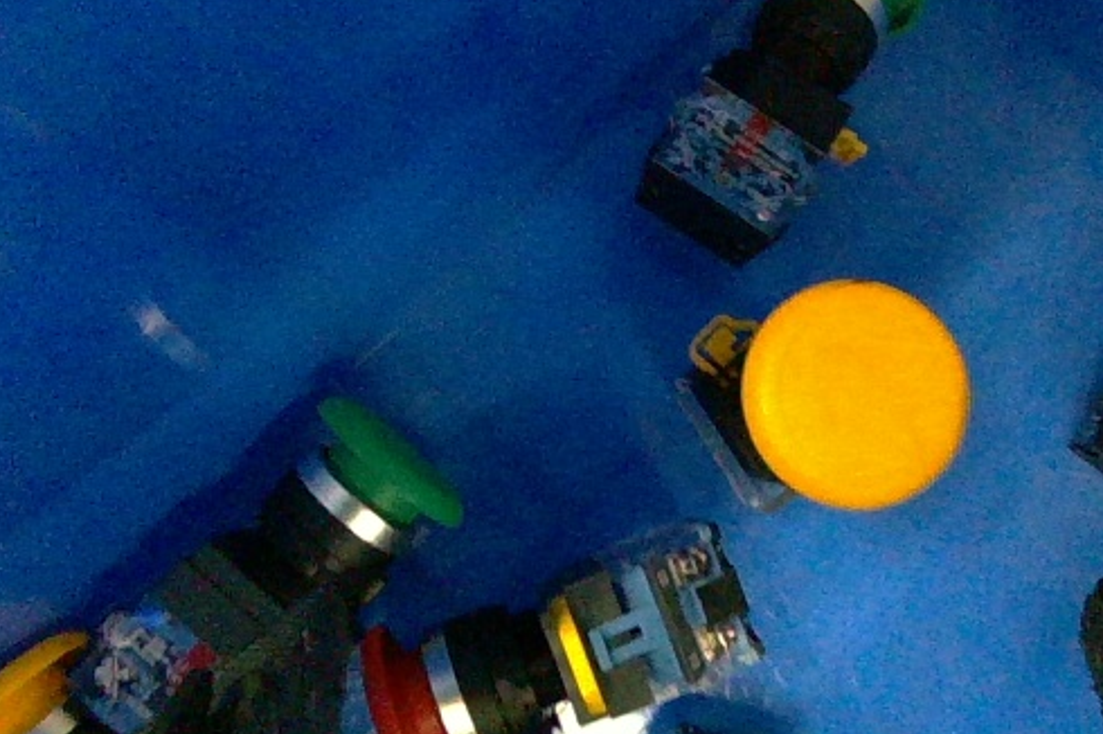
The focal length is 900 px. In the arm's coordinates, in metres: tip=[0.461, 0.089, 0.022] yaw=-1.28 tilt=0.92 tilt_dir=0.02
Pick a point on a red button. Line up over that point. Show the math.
Red button: at (487, 687)
Spot straight below the gripper: (511, 661)
Offset right in the picture ≈ -0.005 m
Offset up in the picture ≈ -0.006 m
Picture right, in the arm's axes = (cos(yaw), sin(yaw)) = (cos(-1.28), sin(-1.28)) = (0.287, -0.958)
Picture up, in the arm's axes = (-sin(yaw), cos(yaw)) = (0.958, 0.287)
Move = offset right · picture right + offset up · picture up = -0.005 · (0.287, -0.958) + (-0.006) · (0.958, 0.287) = (-0.007, 0.003) m
Target = tip + move = (0.461, 0.089) + (-0.007, 0.003) = (0.454, 0.092) m
Distance to move = √((-0.007)² + 0.003²) = 0.008 m
Already lined up (within 0.02 m)? 0.008 < 0.02, so yes
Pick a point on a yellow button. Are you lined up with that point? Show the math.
Yellow button: at (854, 392)
Spot straight below the gripper: (511, 661)
Offset right in the picture ≈ 0.036 m
Offset up in the picture ≈ 0.038 m
Picture right, in the arm's axes = (cos(yaw), sin(yaw)) = (cos(-1.28), sin(-1.28)) = (0.287, -0.958)
Picture up, in the arm's axes = (-sin(yaw), cos(yaw)) = (0.958, 0.287)
Move = offset right · picture right + offset up · picture up = 0.036 · (0.287, -0.958) + 0.038 · (0.958, 0.287) = (0.047, -0.024) m
Target = tip + move = (0.461, 0.089) + (0.047, -0.024) = (0.508, 0.065) m
Distance to move = √(0.047² + (-0.024)²) = 0.053 m
Lined up (within 0.02 m)? 0.053 ≥ 0.02, so no
